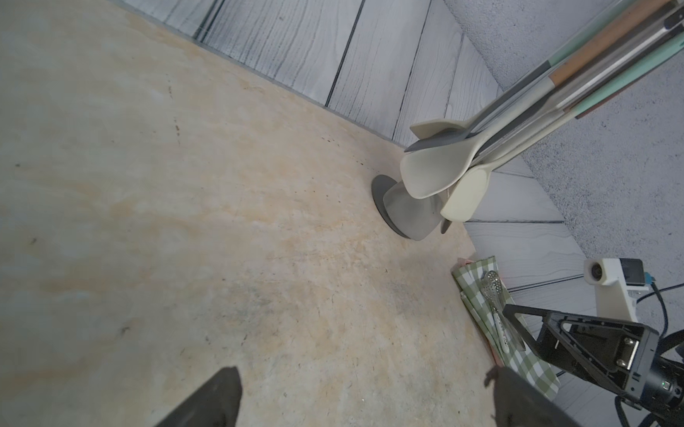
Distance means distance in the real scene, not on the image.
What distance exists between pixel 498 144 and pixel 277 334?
1.237ft

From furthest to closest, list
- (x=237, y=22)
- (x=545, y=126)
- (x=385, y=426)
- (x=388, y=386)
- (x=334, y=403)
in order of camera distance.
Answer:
(x=237, y=22) → (x=545, y=126) → (x=388, y=386) → (x=385, y=426) → (x=334, y=403)

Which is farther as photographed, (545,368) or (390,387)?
(545,368)

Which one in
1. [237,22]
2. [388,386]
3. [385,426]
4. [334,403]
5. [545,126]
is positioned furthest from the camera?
[237,22]

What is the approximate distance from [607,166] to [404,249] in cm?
51.5

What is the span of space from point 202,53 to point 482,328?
2.043 feet

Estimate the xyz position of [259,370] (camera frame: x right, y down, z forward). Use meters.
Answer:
(-0.069, 0.124, 0.217)

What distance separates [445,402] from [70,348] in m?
0.391

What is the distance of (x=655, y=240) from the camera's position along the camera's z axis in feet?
1.591

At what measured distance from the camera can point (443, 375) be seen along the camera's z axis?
14.35 inches

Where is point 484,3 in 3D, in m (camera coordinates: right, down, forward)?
(0.261, -0.359, 0.478)

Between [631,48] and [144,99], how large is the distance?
0.523 m

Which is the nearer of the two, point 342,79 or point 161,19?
point 161,19

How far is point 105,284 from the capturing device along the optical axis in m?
0.186

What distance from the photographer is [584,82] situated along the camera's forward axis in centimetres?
30.7

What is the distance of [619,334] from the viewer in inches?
9.08

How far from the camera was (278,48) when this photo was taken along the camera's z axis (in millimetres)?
425

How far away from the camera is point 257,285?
254 millimetres

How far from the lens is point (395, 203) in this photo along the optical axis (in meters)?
0.463

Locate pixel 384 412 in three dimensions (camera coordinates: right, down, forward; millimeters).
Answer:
(47, 204, 272)

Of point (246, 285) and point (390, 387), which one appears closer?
point (246, 285)

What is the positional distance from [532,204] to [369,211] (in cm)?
49.5

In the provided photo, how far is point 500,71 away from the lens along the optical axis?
0.616 metres
